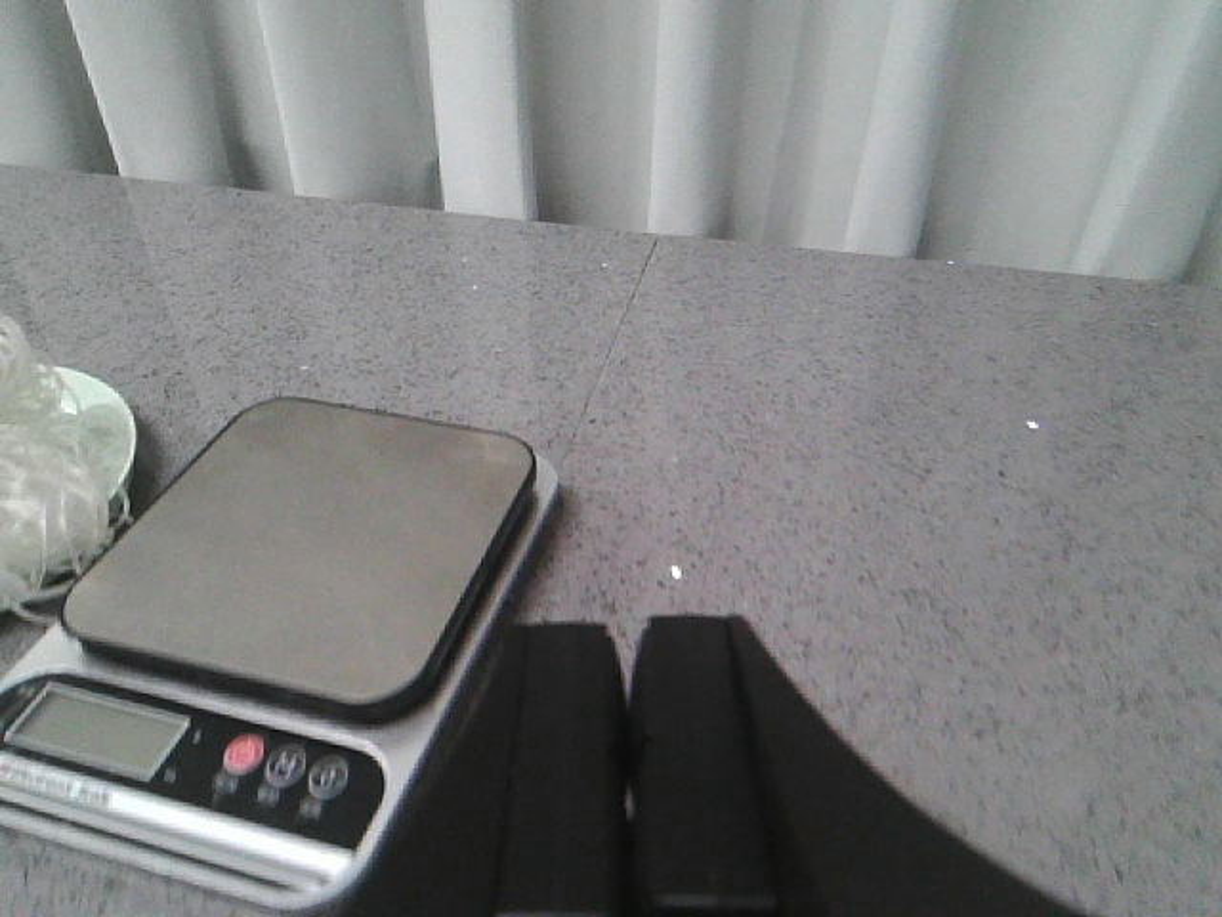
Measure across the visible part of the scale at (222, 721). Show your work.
Real span ≈ 19.4 cm
Opposite edges: (145, 867), (364, 411)
Span in the image = √((364 − 145)² + (867 − 411)²) = 506 px
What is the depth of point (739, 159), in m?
0.616
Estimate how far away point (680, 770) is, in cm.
8.4
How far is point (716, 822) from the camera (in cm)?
7.8
